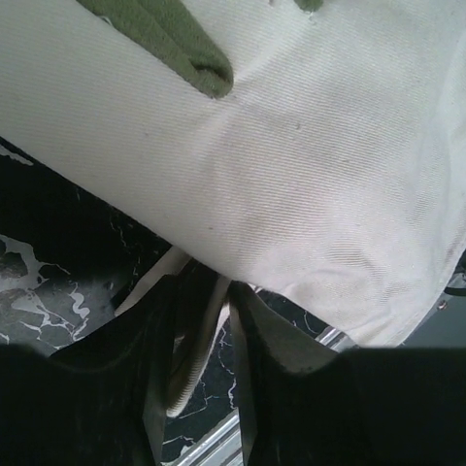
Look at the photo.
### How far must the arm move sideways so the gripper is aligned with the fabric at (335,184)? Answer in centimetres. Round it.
Right: 4 centimetres

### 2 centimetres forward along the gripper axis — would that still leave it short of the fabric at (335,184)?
No

